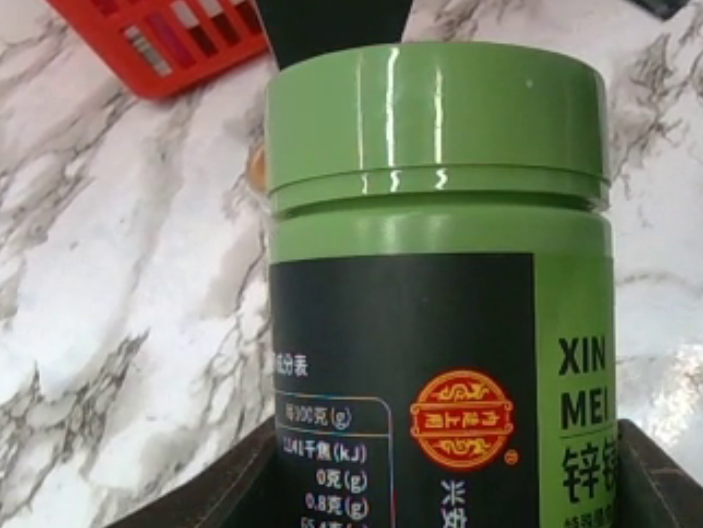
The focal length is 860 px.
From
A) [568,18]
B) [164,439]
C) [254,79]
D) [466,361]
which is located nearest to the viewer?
[466,361]

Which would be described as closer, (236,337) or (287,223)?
(287,223)

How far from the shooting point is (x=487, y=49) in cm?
10.3

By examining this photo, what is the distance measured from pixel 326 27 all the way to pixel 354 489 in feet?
0.268

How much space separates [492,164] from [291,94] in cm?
2.8

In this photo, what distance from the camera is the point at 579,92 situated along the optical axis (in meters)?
0.109

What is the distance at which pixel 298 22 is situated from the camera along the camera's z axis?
0.486ft

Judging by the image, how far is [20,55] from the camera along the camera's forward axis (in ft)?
1.984

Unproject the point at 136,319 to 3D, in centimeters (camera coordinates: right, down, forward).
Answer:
(-10.4, 2.8, 44.2)

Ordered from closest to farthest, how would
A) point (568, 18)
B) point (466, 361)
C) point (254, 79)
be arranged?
1. point (466, 361)
2. point (568, 18)
3. point (254, 79)

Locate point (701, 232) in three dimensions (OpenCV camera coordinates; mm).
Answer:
(157, -15, 367)

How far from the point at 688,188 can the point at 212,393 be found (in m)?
0.239

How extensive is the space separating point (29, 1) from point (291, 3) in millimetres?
552

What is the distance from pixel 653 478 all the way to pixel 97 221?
42.8 centimetres

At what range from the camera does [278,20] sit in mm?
147

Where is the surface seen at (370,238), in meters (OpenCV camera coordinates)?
(0.003, -0.003, 0.104)

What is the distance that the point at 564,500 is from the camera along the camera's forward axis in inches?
3.99

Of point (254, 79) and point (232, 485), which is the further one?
point (254, 79)

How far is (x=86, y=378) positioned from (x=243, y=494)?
13.40 inches

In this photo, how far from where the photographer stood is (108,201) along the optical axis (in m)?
0.497

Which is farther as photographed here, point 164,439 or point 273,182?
point 164,439

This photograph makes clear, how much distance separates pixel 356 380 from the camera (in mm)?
104

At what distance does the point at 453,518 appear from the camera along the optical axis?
0.098 metres
